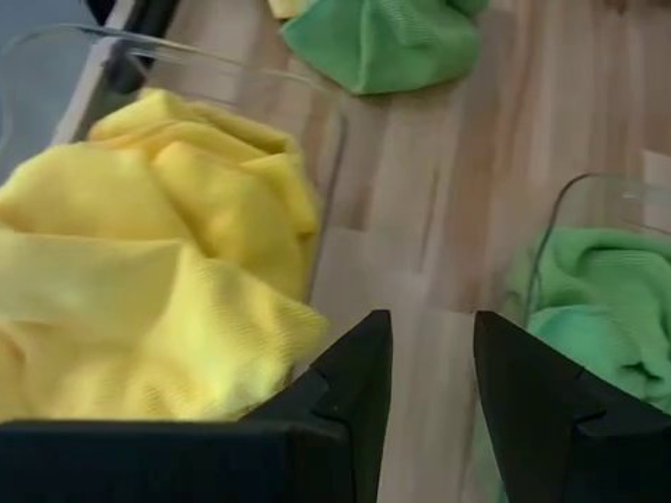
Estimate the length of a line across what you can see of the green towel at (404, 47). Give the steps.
Real size ≈ 15.1 cm
Endpoints: (291, 47), (478, 47)
Apparent size = 478 - 291 = 187 px
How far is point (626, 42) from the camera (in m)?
0.424
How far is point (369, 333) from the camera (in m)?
0.090
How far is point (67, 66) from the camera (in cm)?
32.3
